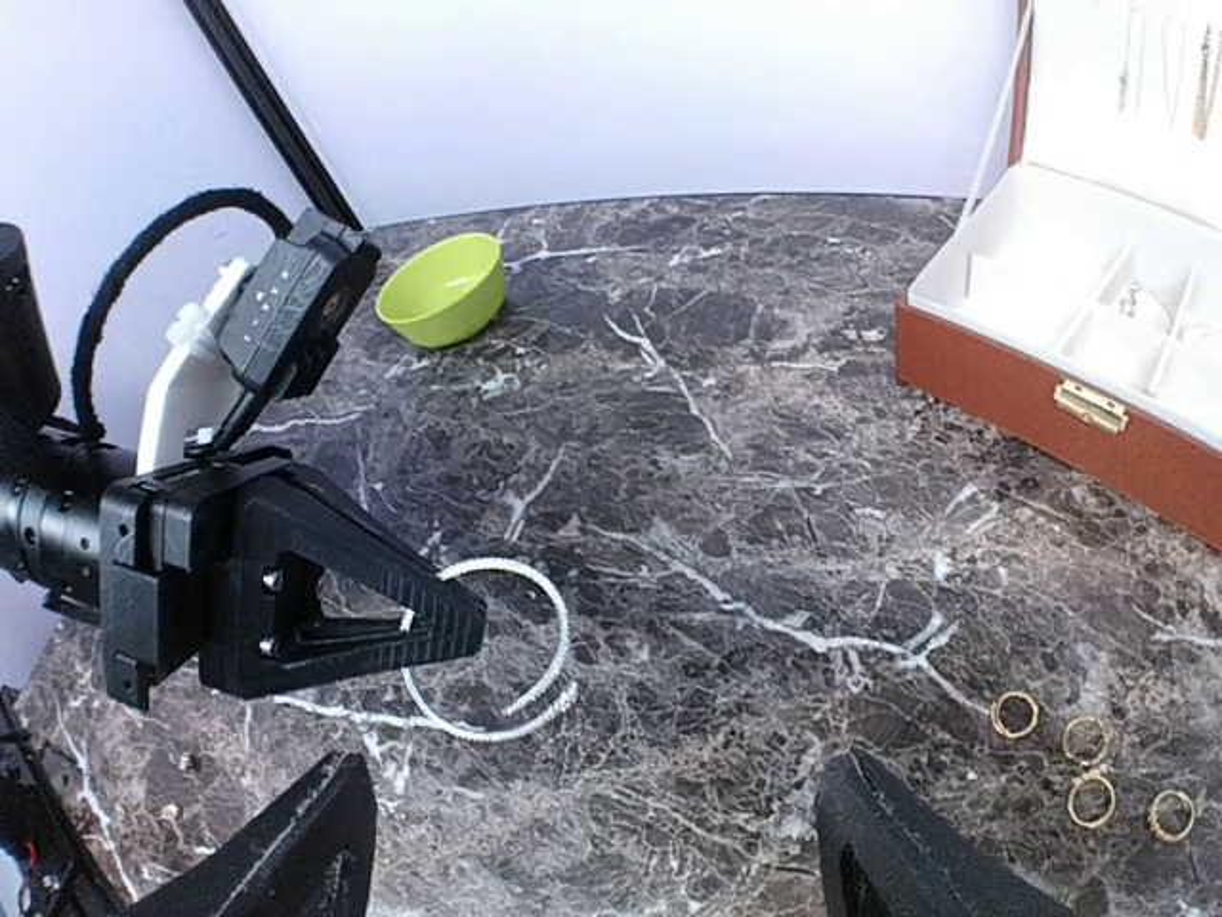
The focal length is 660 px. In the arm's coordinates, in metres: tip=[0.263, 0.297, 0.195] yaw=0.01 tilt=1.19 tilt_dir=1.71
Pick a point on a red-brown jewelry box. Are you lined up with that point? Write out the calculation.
Red-brown jewelry box: pixel (1062, 319)
Spot straight below the gripper: (742, 874)
Error right in the picture ≈ 0.234 m
Error up in the picture ≈ 0.241 m
Picture right, in the arm's axes = (cos(yaw), sin(yaw)) = (cos(0.01), sin(0.01)) = (1.000, 0.010)
Picture up, in the arm's axes = (-sin(yaw), cos(yaw)) = (-0.010, 1.000)
Move = error right × picture right + error up × picture up = 0.234 × (1.000, 0.010) + 0.241 × (-0.010, 1.000) = (0.232, 0.243) m
New position = tip + move = (0.263, 0.297) + (0.232, 0.243) = (0.495, 0.540) m
Length of the move = √(0.232² + 0.243²) = 0.336 m
Lined up (within 0.02 m)? 0.336 ≥ 0.02, so no
